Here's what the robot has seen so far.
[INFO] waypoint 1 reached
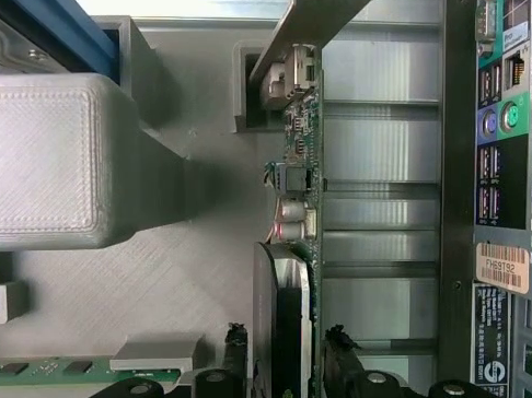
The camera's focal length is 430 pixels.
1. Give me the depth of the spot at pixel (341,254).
Somewhere near 21.5 cm.
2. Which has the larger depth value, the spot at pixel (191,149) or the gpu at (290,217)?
The farther one is the spot at pixel (191,149).
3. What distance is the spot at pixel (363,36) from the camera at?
21.6 cm.
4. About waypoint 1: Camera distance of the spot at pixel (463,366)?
That's 19.9 cm.
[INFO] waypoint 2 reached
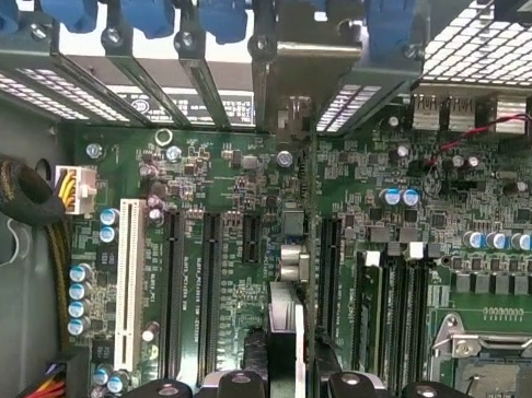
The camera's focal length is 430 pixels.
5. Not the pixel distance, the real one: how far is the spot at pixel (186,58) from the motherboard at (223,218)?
About 11.7 cm, straight-line.
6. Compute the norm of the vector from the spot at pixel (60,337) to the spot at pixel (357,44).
About 20.7 cm.
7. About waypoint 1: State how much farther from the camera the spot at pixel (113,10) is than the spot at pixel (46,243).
About 14.5 cm further away.
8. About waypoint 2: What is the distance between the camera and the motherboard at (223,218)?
Depth: 22.7 cm.
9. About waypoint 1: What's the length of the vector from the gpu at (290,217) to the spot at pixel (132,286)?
About 10.4 cm.
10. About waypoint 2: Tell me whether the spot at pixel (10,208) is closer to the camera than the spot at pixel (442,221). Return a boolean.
True
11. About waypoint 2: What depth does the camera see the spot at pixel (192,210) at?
It's roughly 22.7 cm from the lens.
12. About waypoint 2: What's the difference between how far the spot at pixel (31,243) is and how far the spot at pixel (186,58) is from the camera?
Roughly 6.9 cm.
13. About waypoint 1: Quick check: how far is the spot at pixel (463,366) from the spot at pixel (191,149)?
Looks like 16.5 cm.
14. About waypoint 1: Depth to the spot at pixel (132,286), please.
20.6 cm.
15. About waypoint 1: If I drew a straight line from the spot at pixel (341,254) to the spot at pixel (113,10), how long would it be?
Close to 16.5 cm.
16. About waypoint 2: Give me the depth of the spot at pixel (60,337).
The spot at pixel (60,337) sits about 22.6 cm away.
